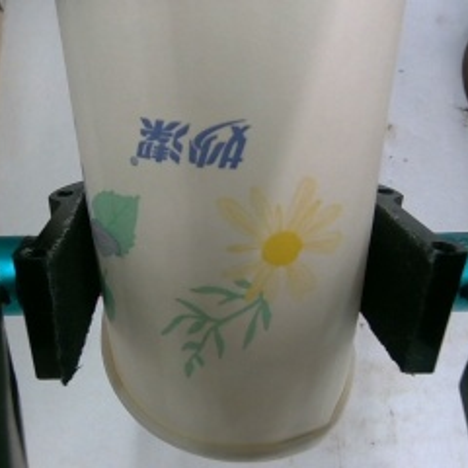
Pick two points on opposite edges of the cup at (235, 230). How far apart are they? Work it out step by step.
Real size ≈ 5.4 cm
Edge pixels: (94, 230), (369, 230)
Apparent size = 369 - 94 = 275 px
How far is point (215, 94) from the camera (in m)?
0.06
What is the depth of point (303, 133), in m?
0.07
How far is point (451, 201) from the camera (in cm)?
22.6
